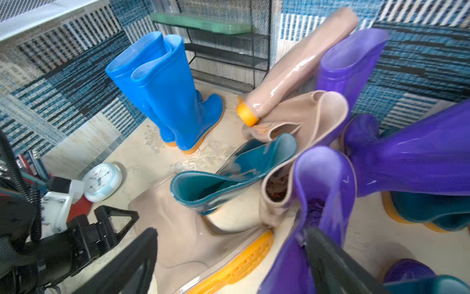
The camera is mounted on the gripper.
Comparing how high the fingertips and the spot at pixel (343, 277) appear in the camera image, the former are higher.
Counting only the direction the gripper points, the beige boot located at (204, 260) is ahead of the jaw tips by 13 centimetres.
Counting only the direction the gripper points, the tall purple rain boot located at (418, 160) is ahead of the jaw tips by 16 centimetres.
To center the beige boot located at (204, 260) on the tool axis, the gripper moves 6 centimetres to the left and 25 centimetres down.
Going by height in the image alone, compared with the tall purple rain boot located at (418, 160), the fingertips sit lower.
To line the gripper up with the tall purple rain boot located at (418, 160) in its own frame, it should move 29 centimetres to the right and 5 centimetres down.
